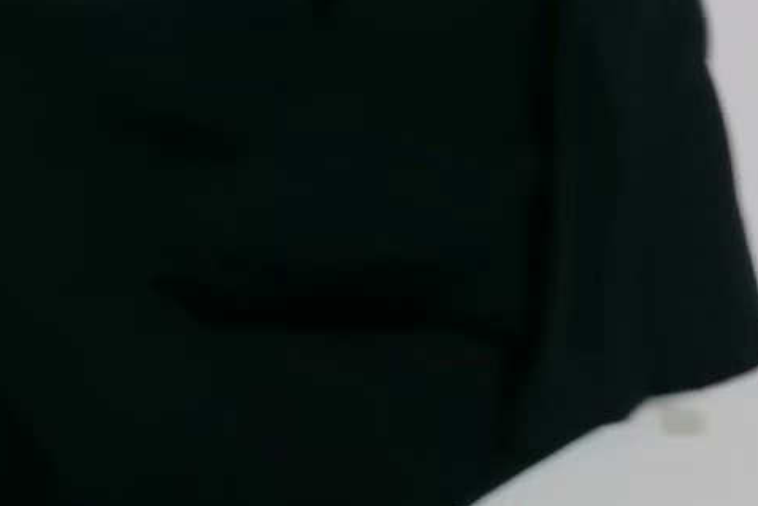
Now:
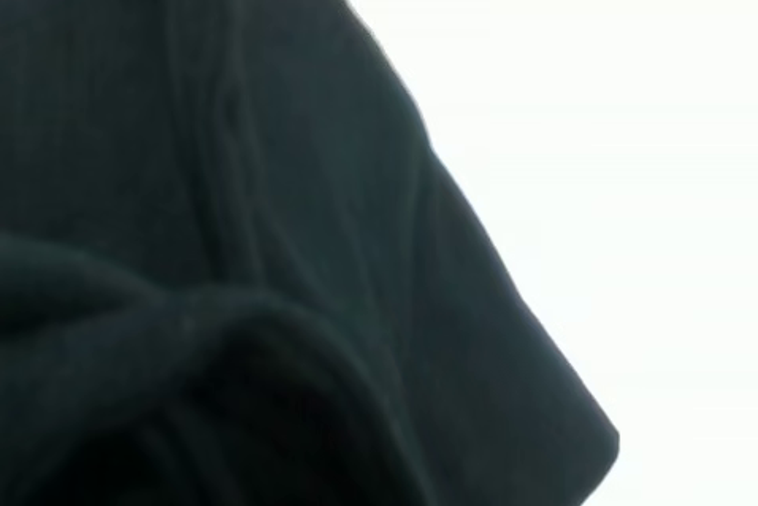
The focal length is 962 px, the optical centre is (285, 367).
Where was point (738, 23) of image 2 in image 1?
out of view
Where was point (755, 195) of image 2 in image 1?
out of view
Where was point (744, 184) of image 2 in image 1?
out of view
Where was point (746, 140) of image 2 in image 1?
out of view
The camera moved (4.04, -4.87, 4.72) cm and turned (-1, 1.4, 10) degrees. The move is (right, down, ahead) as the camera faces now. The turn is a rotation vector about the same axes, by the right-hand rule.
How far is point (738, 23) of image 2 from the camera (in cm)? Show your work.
Same point in image 1: out of view, so can't triangulate
Depth by eye: about 45.4 cm
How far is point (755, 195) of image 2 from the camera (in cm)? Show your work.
Same point in image 1: out of view, so can't triangulate
Depth by eye: about 43.1 cm
